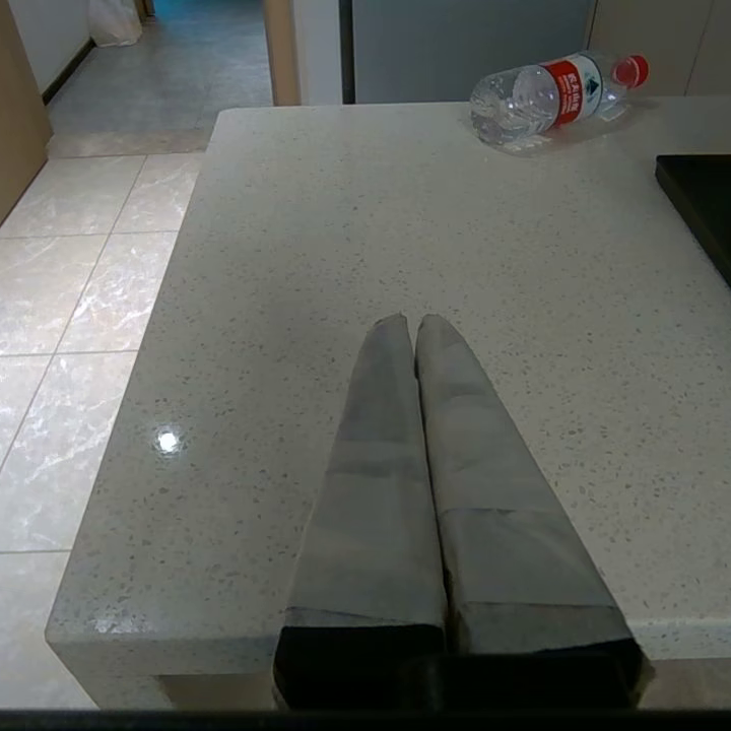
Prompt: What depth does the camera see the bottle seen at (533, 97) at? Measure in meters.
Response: That's 0.654 meters.

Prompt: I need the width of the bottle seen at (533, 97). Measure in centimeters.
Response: I'd put it at 6.1 centimeters.

